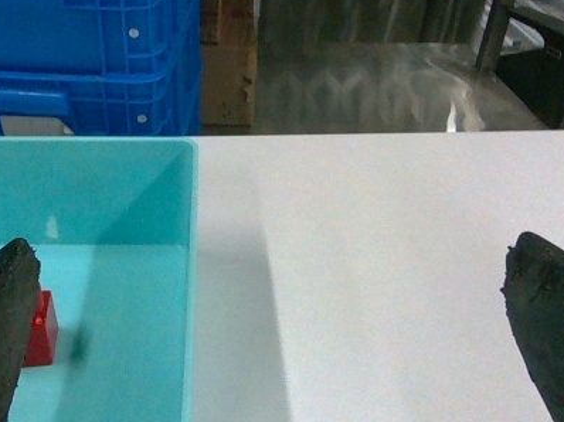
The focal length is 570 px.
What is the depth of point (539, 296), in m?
0.090
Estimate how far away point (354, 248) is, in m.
0.485
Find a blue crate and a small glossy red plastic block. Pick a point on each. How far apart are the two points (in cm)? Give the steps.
Blue crate: pixel (55, 2), depth: about 60.8 cm
Small glossy red plastic block: pixel (46, 329), depth: about 35.6 cm
Offset across the image: about 27.0 cm
Depth offset = 60.8 - 35.6 = 25.2 cm
Distance = sqrt(offset across the image^2 + depth offset^2) = sqrt(27.0^2 + 25.2^2) = 36.9 cm
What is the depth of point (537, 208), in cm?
54.0
